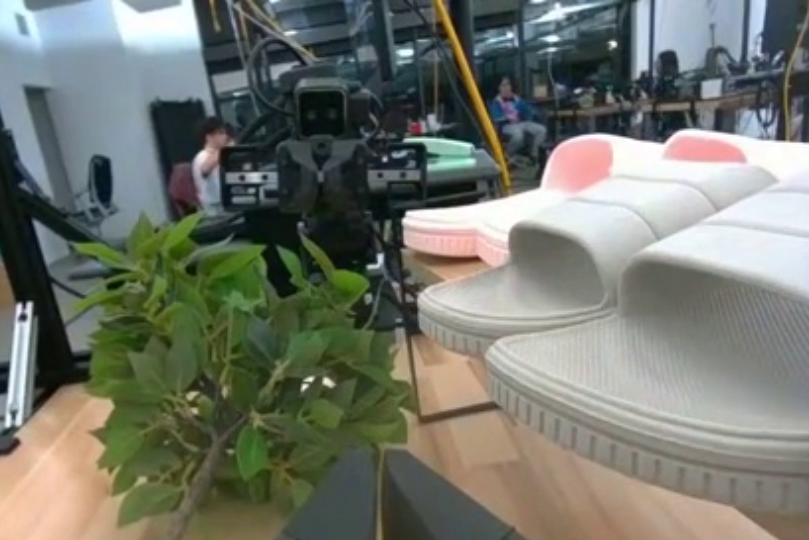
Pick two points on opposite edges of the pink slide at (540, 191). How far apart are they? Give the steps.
Real size ≈ 16.7 cm
Opposite edges: (414, 250), (648, 142)
Apparent size = sqrt((648 - 414)^2 + (250 - 142)^2) = 258 px
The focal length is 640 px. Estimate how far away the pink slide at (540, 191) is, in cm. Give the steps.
Depth = focal length * real size / apparent size = 640 * 16.7 / 258 = 41.4 cm
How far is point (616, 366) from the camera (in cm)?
18.3
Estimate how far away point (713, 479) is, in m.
0.144
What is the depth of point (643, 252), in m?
0.202
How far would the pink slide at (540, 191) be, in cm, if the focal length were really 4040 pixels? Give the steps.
Depth = focal length * real size / apparent size = 4040 * 16.7 / 258 = 261.5 cm
